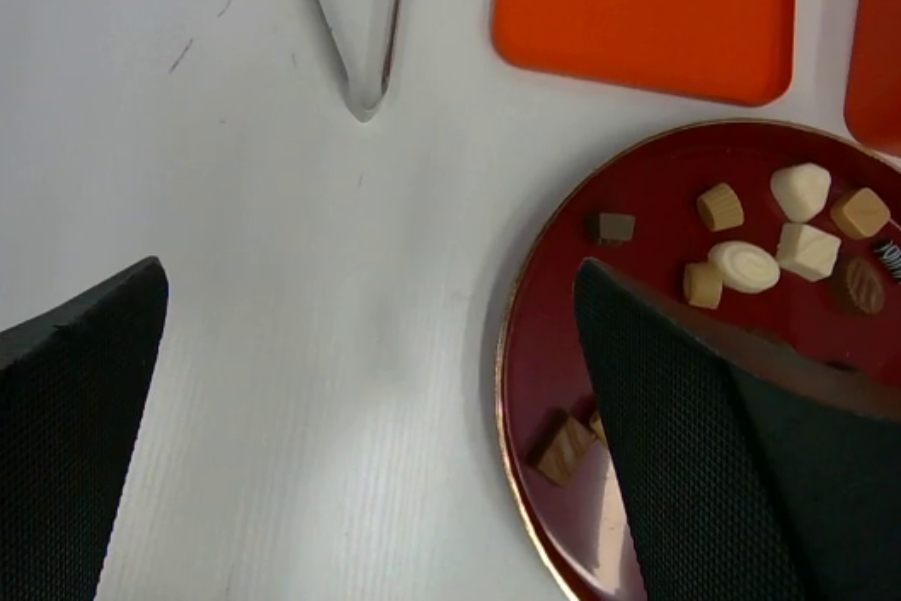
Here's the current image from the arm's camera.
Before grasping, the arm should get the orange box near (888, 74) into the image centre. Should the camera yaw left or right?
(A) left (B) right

B

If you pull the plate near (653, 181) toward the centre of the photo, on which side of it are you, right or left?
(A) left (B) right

A

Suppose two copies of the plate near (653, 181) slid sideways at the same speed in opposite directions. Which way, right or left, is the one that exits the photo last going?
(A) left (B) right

A

